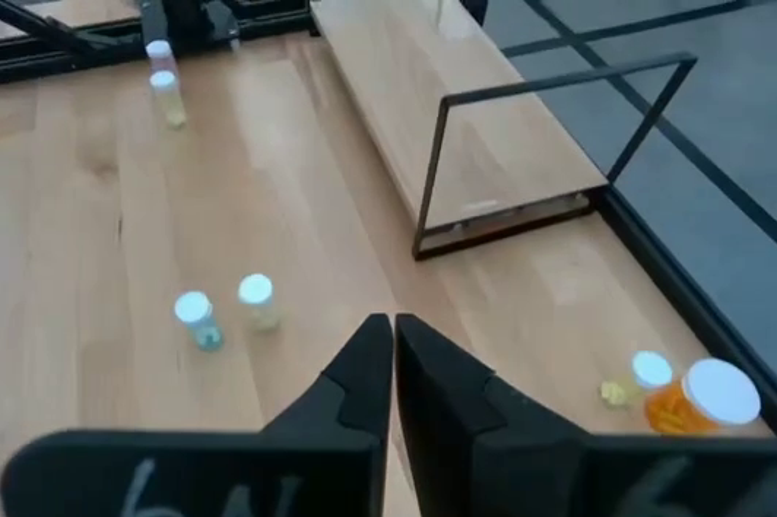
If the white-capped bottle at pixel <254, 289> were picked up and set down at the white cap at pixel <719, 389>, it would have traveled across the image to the right.
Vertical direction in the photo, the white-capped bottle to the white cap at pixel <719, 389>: down.
